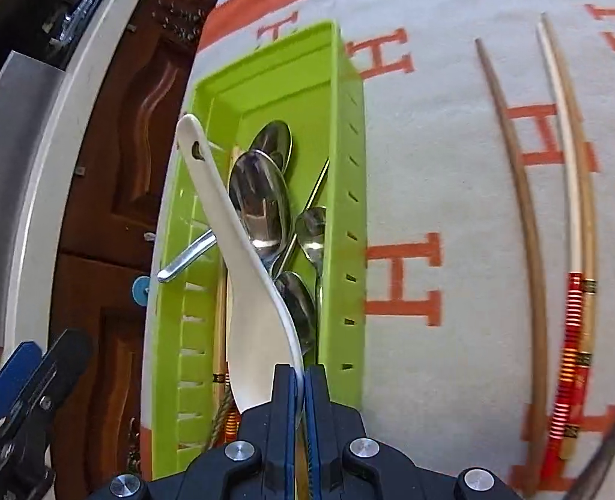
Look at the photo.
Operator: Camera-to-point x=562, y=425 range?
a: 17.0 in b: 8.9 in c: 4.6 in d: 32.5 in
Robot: c
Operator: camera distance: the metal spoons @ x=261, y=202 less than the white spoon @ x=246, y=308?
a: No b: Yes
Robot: a
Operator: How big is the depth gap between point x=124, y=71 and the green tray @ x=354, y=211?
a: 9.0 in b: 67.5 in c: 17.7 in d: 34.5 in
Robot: a
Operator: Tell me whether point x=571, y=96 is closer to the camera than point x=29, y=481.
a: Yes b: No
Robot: b
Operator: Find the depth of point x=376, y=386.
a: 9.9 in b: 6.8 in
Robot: b
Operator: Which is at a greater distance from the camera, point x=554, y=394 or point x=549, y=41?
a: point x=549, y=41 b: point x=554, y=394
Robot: a
